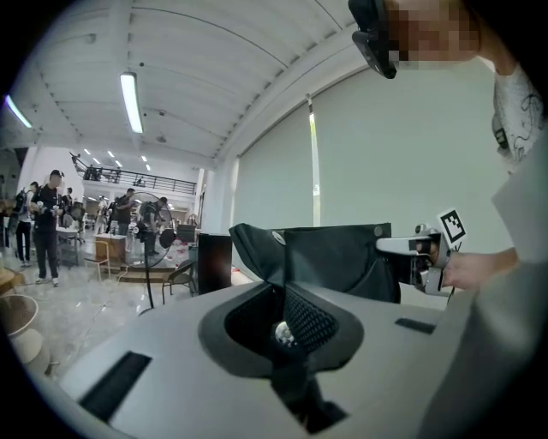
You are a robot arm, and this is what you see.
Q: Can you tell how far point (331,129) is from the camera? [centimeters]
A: 92.0 centimeters
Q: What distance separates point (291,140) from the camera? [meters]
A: 1.287 meters
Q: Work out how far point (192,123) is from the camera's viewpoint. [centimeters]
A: 176.1 centimeters
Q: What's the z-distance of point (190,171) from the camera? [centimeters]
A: 663.7 centimeters
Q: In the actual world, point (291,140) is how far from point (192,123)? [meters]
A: 1.915 meters
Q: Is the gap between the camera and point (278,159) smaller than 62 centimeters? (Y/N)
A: N
